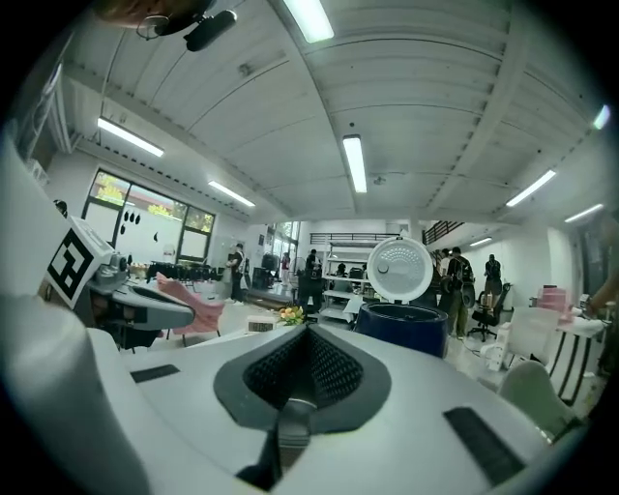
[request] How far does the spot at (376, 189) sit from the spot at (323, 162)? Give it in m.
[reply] 1.335 m
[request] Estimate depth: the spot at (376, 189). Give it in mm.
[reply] The camera is 2804 mm from the spot at (376, 189).
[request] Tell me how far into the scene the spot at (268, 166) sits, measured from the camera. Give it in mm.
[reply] Maybe 2414 mm.
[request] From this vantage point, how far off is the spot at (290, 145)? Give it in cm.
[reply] Close to 189.3 cm.
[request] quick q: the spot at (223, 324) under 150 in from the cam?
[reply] yes
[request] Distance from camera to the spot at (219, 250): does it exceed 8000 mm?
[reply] no
